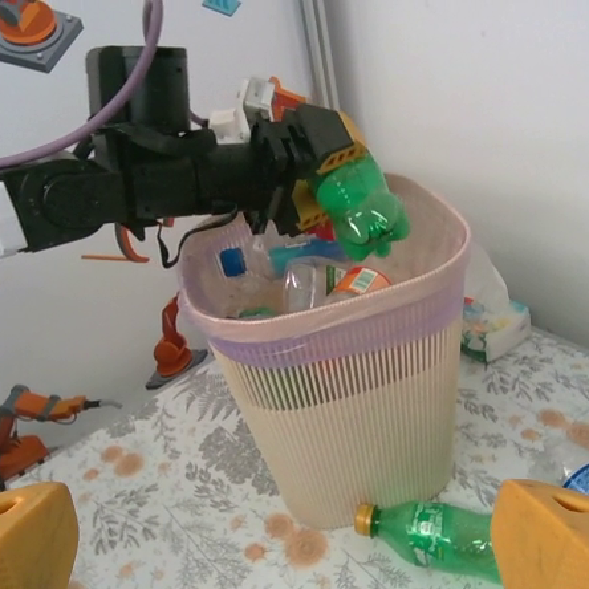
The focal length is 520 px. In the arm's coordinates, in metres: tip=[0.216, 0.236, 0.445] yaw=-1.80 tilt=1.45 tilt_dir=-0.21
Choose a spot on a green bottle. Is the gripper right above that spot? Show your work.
Green bottle: at (437, 536)
Spot straight below the gripper: below the picture
Offset right in the picture ≈ 0.069 m
Offset up in the picture ≈ 0.228 m
Picture right, in the arm's axes = (cos(yaw), sin(yaw)) = (cos(-1.80), sin(-1.80)) = (-0.227, -0.974)
Picture up, in the arm's axes = (-sin(yaw), cos(yaw)) = (0.974, -0.227)
Move = offset right × picture right + offset up × picture up = 0.069 × (-0.227, -0.974) + 0.228 × (0.974, -0.227) = (0.206, -0.119) m
Target = tip + move = (0.216, 0.236) + (0.206, -0.119) = (0.422, 0.117) m
Length of the move = √(0.206² + (-0.119)²) = 0.238 m
Lined up (within 0.02 m)? 0.238 ≥ 0.02, so no
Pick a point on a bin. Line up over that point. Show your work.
Bin: at (342, 388)
Spot straight below the gripper: below the picture
Offset right in the picture ≈ 0.008 m
Offset up in the picture ≈ 0.276 m
Picture right, in the arm's axes = (cos(yaw), sin(yaw)) = (cos(-1.80), sin(-1.80)) = (-0.227, -0.974)
Picture up, in the arm's axes = (-sin(yaw), cos(yaw)) = (0.974, -0.227)
Move = offset right × picture right + offset up × picture up = 0.008 × (-0.227, -0.974) + 0.276 × (0.974, -0.227) = (0.267, -0.070) m
Target = tip + move = (0.216, 0.236) + (0.267, -0.070) = (0.483, 0.166) m
Length of the move = √(0.267² + (-0.070)²) = 0.276 m
Lined up before moving (within 0.02 m)? 0.276 ≥ 0.02, so no
